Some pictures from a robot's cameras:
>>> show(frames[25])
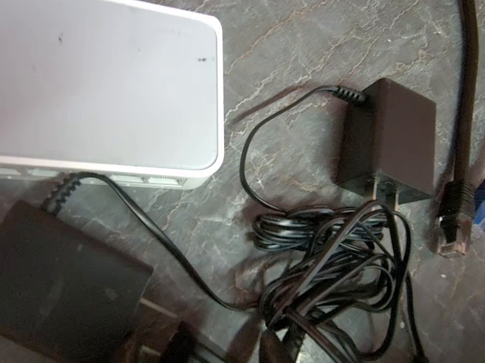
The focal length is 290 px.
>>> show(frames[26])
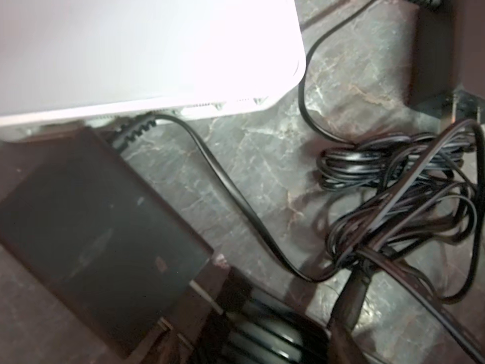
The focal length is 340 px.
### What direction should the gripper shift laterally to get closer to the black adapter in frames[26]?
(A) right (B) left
(A)

